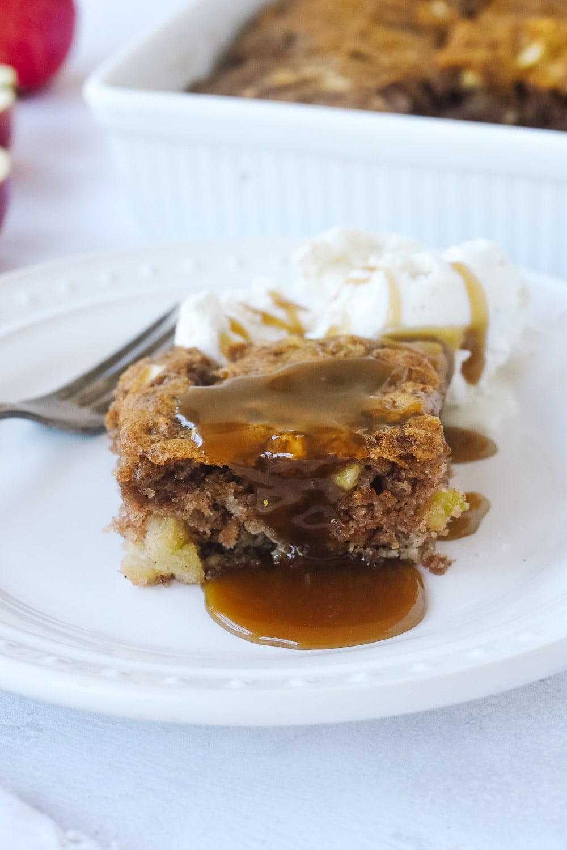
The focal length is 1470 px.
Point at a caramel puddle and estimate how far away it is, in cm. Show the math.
Pixel: (318, 603)
Endpoints: (206, 604), (425, 601)
Apparent span = √((425 − 206)² + (604 − 601)²) = 219 px
Physical span ≈ 4.5 cm
Depth = focal length × physical span / apparent span = 1470 × 4.5 / 219 = 30.2 cm
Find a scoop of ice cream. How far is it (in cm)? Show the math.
Pixel: (376, 302)
Endpoints: (183, 305), (524, 300)
Apparent span = √((524 − 183)² + (305 − 300)²) = 341 px
Physical span ≈ 8.6 cm
Depth = focal length × physical span / apparent span = 1470 × 8.6 / 341 = 37.1 cm
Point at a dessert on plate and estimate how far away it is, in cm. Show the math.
Pixel: (311, 412)
Endpoints: (124, 559), (515, 270)
Apparent span = √((515 − 124)² + (559 − 270)²) = 486 px
Physical span ≈ 10.6 cm
Depth = focal length × physical span / apparent span = 1470 × 10.6 / 486 = 32.1 cm
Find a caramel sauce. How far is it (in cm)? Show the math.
Pixel: (303, 502)
Endpoints: (284, 367), (323, 647)
Apparent span = √((323 − 284)² + (647 − 367)²) = 283 px
Physical span ≈ 6.0 cm
Depth = focal length × physical span / apparent span = 1470 × 6.0 / 283 = 31.2 cm
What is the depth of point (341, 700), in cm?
26.1
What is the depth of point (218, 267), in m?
0.42
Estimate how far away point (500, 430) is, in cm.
35.9
